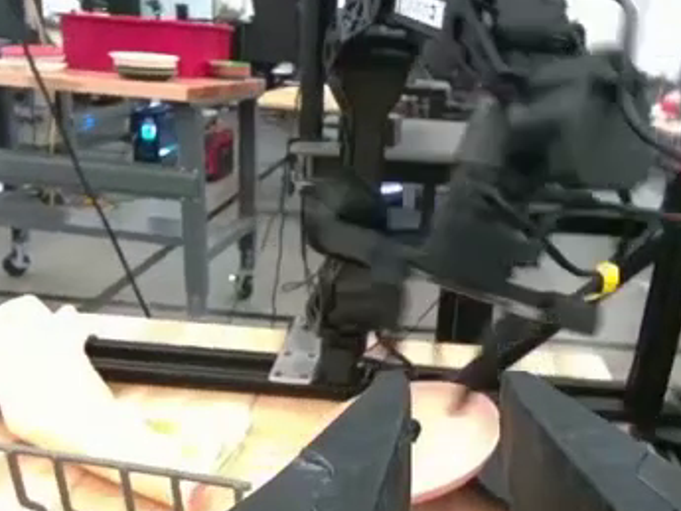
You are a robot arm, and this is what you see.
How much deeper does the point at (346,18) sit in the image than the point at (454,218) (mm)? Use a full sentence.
Depth-wise, the point at (346,18) exceeds the point at (454,218) by 259 millimetres.
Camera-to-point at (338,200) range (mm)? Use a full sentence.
The point at (338,200) sits 678 millimetres from the camera.
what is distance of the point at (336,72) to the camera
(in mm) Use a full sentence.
In camera coordinates, the point at (336,72) has a depth of 642 millimetres.
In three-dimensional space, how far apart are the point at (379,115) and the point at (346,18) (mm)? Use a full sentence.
distance from the point at (379,115) to the point at (346,18) is roughly 100 millimetres
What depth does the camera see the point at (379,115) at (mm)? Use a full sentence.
Measured from the camera, the point at (379,115) is 658 millimetres away.
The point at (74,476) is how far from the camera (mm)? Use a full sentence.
In this image, the depth of the point at (74,476) is roughly 630 millimetres.
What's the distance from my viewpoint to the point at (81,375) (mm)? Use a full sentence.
The distance between the lens and the point at (81,375) is 710 millimetres.
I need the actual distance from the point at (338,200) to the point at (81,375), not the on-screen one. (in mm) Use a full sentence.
The segment joining the point at (338,200) and the point at (81,375) has a length of 334 millimetres.
